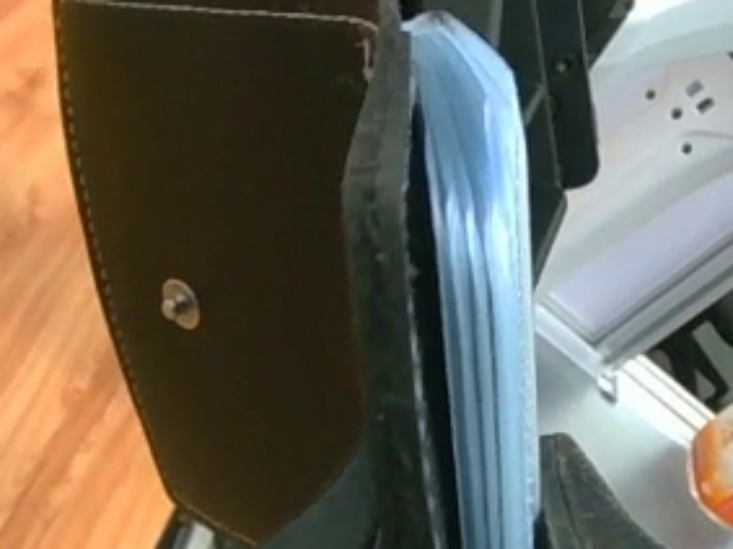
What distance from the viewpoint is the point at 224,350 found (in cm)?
17.3

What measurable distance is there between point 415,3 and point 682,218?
2.522 ft

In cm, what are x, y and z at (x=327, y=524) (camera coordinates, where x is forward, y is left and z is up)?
(10.1, 0.3, -2.3)

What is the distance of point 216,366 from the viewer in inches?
6.89

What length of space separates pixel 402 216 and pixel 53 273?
0.582 m

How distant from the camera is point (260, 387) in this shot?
172 mm

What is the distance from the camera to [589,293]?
968 mm

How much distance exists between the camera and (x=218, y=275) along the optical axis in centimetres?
16.8

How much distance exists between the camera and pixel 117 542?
1.860ft

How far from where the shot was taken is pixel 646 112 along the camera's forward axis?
20.79 inches

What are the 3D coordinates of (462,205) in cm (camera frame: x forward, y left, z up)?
(9.5, -0.8, 0.6)

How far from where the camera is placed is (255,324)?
0.168m

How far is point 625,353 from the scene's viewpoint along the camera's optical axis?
98.9cm

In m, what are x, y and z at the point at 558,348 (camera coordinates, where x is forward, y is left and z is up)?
(0.961, -0.168, -0.064)
